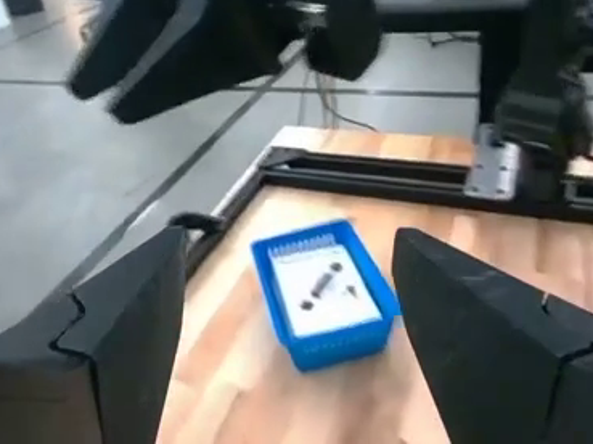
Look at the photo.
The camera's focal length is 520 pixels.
Question: In the left-right direction, how far is the blue basket at (323, 291) from the fingers?
Answer: Right 6.9 cm

Question: Please estimate how far the blue basket at (323, 291) lies ahead of the gripper tips along its pointing axis.
Answer: 35.0 cm

Question: vertical distance from gripper axis to the blue basket at (323, 291) (tool frame)?
Answer: Down 24.8 cm

